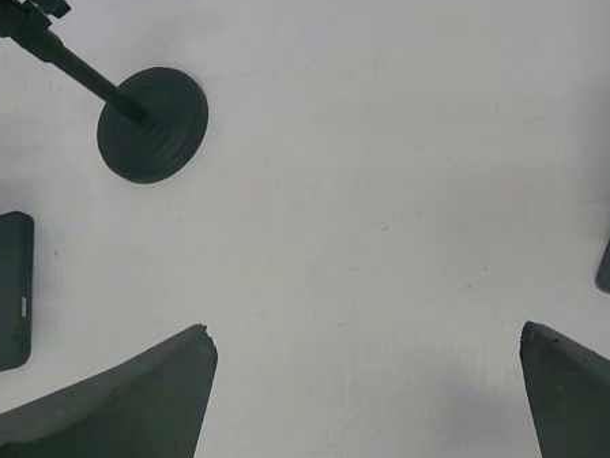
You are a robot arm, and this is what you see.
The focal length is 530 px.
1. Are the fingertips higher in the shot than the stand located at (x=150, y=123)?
No
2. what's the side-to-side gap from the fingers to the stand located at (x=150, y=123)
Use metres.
Left 0.198 m
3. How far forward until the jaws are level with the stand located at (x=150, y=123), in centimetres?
32.4 cm
